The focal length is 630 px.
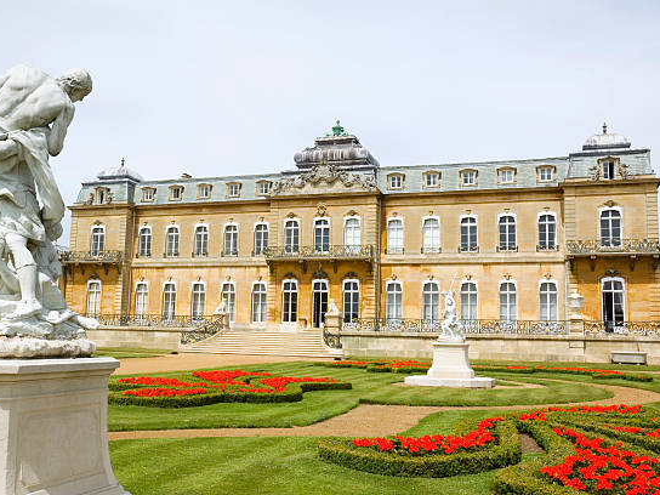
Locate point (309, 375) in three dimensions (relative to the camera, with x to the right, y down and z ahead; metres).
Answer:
(-0.60, 3.83, 18.77)

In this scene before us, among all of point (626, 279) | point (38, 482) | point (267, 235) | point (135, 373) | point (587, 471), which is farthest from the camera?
point (267, 235)

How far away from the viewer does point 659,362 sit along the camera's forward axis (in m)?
25.6

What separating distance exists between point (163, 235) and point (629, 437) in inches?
1387

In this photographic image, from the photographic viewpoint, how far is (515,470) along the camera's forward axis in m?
6.81

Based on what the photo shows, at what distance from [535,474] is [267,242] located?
3204 cm

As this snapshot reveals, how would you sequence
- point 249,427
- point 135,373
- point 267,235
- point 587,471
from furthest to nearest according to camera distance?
1. point 267,235
2. point 135,373
3. point 249,427
4. point 587,471

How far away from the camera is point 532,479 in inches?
250

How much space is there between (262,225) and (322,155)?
5.81 meters

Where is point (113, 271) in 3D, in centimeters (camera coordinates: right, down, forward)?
(-1398, 153, 4022)

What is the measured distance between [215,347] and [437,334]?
10.6m

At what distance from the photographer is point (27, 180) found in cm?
459

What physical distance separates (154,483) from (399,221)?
101 feet

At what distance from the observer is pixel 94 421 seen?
439 cm

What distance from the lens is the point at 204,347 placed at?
3049 cm

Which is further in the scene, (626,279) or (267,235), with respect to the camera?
(267,235)

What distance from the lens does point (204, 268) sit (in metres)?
39.2

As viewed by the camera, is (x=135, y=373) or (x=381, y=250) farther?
(x=381, y=250)

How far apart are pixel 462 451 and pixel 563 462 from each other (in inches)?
45.6

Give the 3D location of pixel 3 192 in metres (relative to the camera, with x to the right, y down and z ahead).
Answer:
(-2.32, -0.39, 4.40)

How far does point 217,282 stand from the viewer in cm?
3875

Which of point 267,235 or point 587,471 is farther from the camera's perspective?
point 267,235

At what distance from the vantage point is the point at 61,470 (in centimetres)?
405
